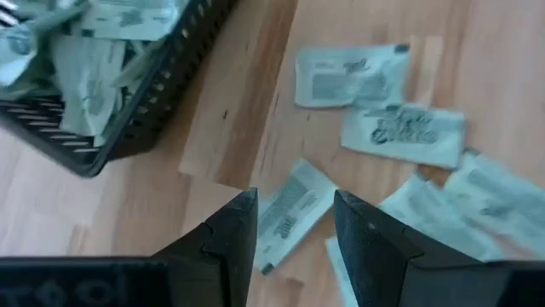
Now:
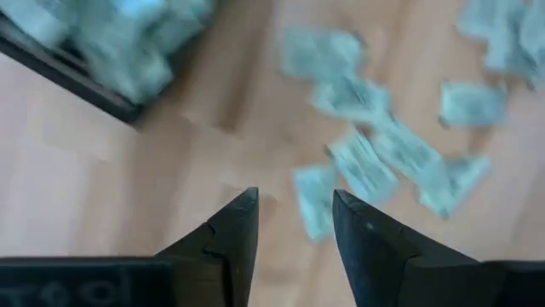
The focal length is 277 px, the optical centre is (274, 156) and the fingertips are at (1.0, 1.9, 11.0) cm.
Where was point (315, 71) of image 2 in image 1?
[346, 99]
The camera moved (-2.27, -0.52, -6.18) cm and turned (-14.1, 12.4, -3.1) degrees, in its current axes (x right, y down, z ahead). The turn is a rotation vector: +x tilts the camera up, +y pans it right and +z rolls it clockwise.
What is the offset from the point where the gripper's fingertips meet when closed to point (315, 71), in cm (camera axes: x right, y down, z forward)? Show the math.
Same point in image 1: (346, 99)
Lens distortion: small
Without the rotation = (346, 99) rotated by (14.1, -12.4, 3.1) degrees = (293, 28)
Shift in y = 28 − 71 = -43 px
Pixels from centre = 28 − 156 = -128 px
Depth = (focal length × move down − pixels from centre × move ahead) ÷ shift = (277 × (-0.52) − (-128) × (-6.18)) ÷ (-43) = (-144.04 − 791.04) ÷ (-43) = -935.08 ÷ (-43) = 21.7 cm
Right of the camera = (x − centre x) × depth ÷ focal length = (315 − 274) × 21.7 ÷ 277 = 3.2 cm
Down from the camera = (y − centre y) × depth ÷ focal length = (71 − 156) × 21.7 ÷ 277 = -6.7 cm
From the fingertips = (right, down, depth) − fingertips = (3.2, -6.7, 21.7) − (1.0, 1.9, 11.0) = (2.2, -8.6, 10.7) cm
Would the fingertips close on that exact spot? no
